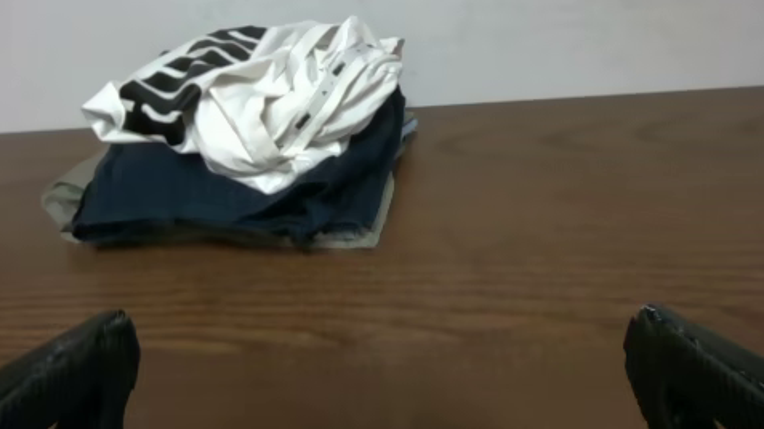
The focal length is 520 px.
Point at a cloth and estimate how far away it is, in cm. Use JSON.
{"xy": [257, 100], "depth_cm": 38.1}
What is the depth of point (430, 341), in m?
0.322
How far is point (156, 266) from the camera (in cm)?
40.1
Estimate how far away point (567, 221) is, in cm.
41.9
